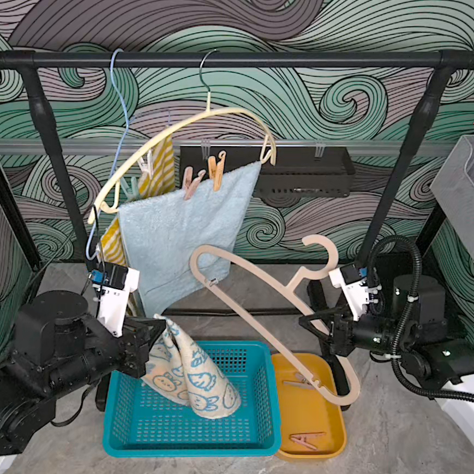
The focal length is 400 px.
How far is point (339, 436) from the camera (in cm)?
83.5
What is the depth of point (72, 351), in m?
0.432
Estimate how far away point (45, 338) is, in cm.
39.8
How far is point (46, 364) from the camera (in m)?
0.419
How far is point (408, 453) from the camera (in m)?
0.869
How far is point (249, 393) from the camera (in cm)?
95.9
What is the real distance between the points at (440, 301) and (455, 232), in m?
0.452
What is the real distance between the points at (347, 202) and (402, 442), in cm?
63.5
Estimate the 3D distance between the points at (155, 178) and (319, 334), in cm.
41.8
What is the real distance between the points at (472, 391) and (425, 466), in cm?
45.8
